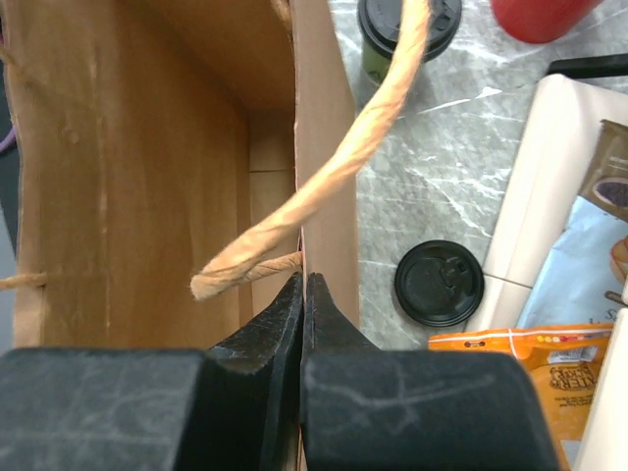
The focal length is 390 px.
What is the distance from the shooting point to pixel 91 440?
3.0 centimetres

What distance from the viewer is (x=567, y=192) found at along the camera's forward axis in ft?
1.34

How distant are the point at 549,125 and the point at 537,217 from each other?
101mm

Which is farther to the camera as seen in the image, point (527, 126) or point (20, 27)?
point (527, 126)

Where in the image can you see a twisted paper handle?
(343,167)

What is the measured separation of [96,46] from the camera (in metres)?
0.17

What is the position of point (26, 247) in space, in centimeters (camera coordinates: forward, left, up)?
(13.5, 10.4, -0.5)

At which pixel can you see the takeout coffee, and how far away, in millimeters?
[444,22], 319 millimeters

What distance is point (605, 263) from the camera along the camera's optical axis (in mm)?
386

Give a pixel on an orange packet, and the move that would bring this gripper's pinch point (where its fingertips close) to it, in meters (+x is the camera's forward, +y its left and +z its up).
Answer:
(563, 379), offset (0.217, -0.238, -0.121)

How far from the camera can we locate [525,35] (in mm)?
431

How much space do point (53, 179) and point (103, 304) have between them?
0.187ft

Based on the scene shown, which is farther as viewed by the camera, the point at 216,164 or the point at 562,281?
the point at 562,281

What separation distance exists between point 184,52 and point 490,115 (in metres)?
0.34

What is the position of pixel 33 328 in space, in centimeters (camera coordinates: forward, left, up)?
(13.8, 10.4, -3.4)

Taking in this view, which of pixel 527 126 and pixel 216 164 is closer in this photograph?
pixel 216 164

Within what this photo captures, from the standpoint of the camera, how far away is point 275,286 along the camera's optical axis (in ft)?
1.30

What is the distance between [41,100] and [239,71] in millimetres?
173

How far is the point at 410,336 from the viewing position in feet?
1.43

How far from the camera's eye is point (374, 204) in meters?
0.44
